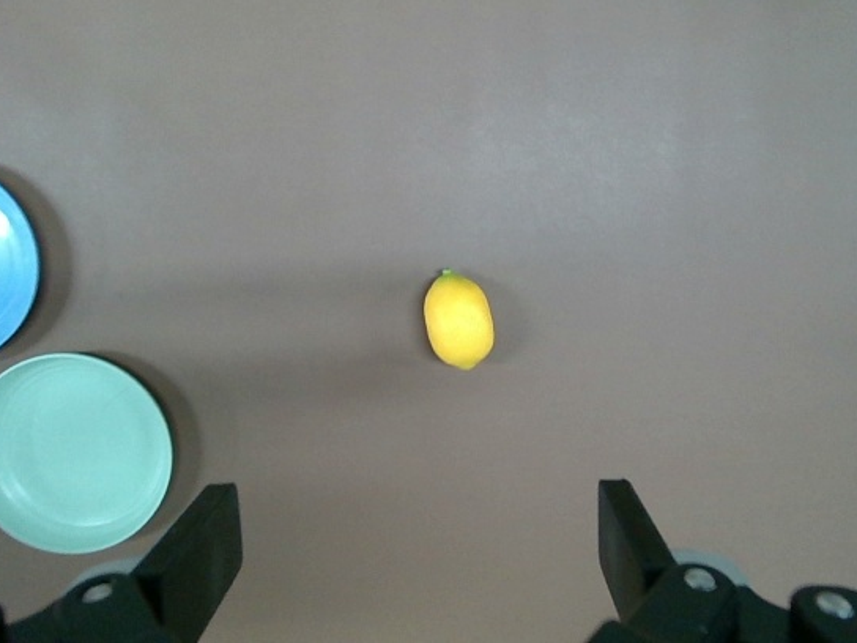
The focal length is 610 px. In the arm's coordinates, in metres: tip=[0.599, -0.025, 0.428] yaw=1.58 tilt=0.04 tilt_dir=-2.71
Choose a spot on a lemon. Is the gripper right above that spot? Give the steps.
Lemon: at (459, 315)
Where the gripper would land: (452, 301)
Offset right in the picture ~ 0.006 m
Offset up in the picture ~ -0.012 m
Picture right, in the arm's axes = (cos(yaw), sin(yaw)) = (cos(1.58), sin(1.58)) = (-0.009, 1.000)
Picture up, in the arm's axes = (-sin(yaw), cos(yaw)) = (-1.000, -0.009)
Move = offset right * picture right + offset up * picture up = 0.006 * (-0.009, 1.000) + (-0.012) * (-1.000, -0.009) = (0.012, 0.006) m
New position = tip + move = (0.599, -0.025) + (0.012, 0.006) = (0.611, -0.019) m
Distance to move = sqrt(0.012**2 + 0.006**2) = 0.013 m
Lined up (within 0.02 m)? 0.013 < 0.02, so yes
